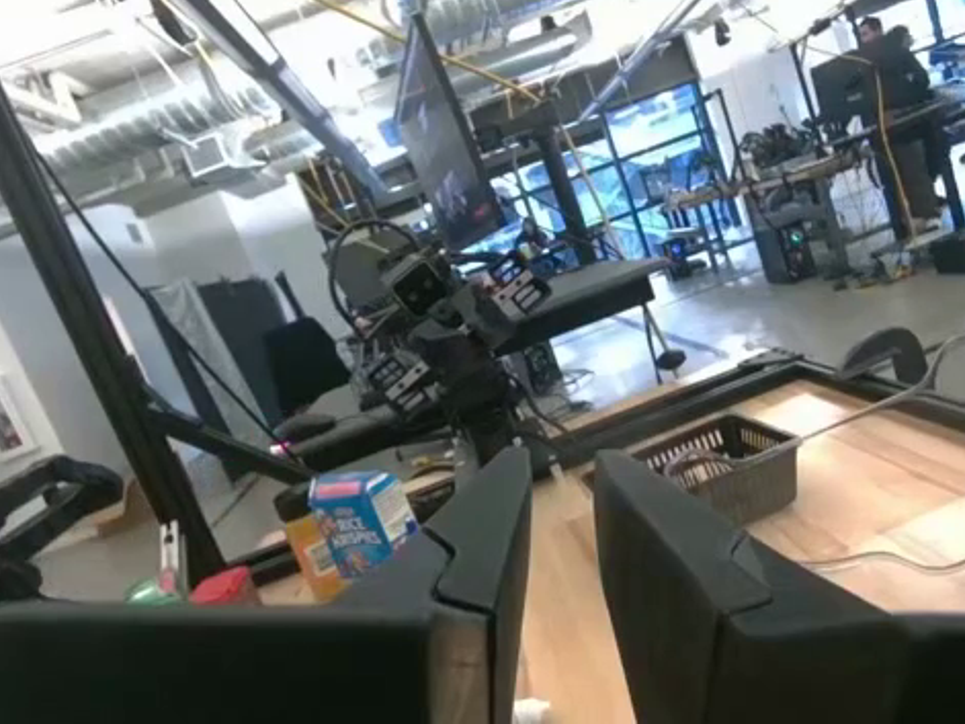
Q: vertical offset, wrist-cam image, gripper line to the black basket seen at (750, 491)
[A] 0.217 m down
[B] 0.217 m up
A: A
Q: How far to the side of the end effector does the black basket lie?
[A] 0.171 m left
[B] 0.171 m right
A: B
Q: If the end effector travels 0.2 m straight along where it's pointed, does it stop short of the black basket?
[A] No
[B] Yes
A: B
